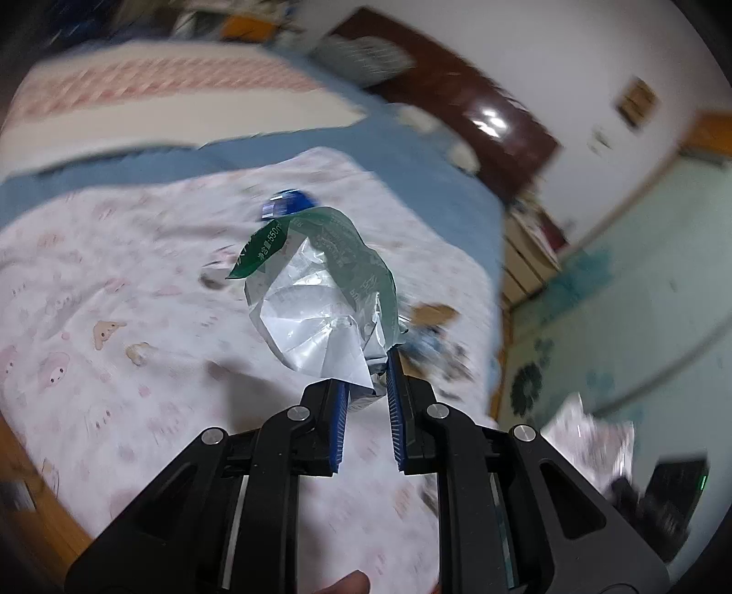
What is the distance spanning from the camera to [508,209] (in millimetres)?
1522

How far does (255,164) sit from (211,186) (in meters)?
0.137

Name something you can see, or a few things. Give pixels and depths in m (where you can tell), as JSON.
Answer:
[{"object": "clear wrapper", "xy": [427, 347]}, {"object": "crushed blue can", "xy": [288, 206]}, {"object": "green label", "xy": [320, 311], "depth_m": 0.132}, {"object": "pink-printed sheet", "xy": [115, 320]}]

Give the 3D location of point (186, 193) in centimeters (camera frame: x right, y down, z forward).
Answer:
(-24.0, -13.3, 30.5)

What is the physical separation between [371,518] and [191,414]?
0.166 metres

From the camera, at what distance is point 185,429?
15.0 centimetres

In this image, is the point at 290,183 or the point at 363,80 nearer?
the point at 290,183

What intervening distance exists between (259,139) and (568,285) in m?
1.766

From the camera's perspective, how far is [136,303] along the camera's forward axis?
189 millimetres

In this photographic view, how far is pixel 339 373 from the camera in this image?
12.1cm

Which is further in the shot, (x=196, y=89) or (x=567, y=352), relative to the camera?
(x=567, y=352)

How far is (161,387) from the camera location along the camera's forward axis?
159mm

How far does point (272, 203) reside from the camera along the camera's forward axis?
35.5 cm

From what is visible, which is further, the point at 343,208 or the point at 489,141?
the point at 489,141

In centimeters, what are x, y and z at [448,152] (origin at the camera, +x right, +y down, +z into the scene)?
(43.8, -74.8, 132.7)

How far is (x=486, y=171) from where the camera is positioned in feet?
4.976

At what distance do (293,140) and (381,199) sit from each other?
0.254 m

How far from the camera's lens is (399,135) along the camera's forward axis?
1084 mm
